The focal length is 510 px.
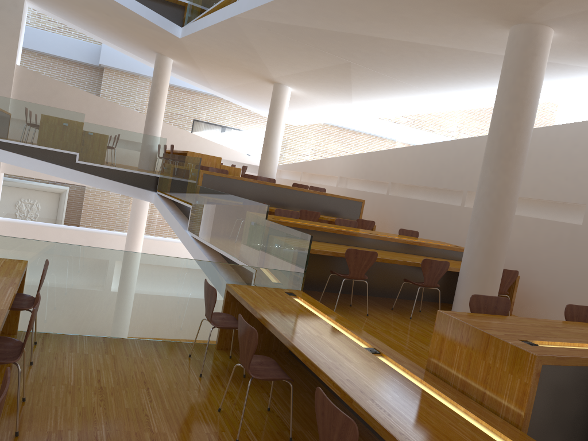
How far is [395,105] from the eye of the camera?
10562 mm

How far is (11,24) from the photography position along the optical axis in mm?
12898

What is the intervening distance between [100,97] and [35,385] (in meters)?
12.2

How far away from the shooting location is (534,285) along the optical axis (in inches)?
270

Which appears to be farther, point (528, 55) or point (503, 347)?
point (528, 55)

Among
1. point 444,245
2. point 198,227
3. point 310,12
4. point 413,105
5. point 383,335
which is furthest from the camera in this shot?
point 413,105

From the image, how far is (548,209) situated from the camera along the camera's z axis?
7.09 meters

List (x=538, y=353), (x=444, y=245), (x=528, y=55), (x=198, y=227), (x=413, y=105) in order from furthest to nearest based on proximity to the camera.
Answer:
(x=413, y=105) → (x=198, y=227) → (x=444, y=245) → (x=528, y=55) → (x=538, y=353)

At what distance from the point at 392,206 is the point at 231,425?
7.41 metres

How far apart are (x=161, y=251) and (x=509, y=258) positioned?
10.6 meters

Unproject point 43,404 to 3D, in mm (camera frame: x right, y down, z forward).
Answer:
(-1528, 1122, 3104)

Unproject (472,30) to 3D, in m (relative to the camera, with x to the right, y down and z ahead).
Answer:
(2.01, -2.15, 5.75)

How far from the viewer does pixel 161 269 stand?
14.8ft

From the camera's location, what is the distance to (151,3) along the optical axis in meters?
10.4

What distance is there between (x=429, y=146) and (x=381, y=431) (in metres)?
7.69

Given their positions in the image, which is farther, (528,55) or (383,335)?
(528,55)

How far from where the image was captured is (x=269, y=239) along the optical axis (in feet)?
18.8

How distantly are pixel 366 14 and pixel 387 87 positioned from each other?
341cm

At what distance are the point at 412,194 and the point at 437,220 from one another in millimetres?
1240

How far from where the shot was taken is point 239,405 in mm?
3574

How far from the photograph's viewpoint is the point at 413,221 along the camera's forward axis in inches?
371

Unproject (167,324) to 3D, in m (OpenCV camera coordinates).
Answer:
(-1.14, 0.93, 4.57)

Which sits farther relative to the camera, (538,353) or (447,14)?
(447,14)
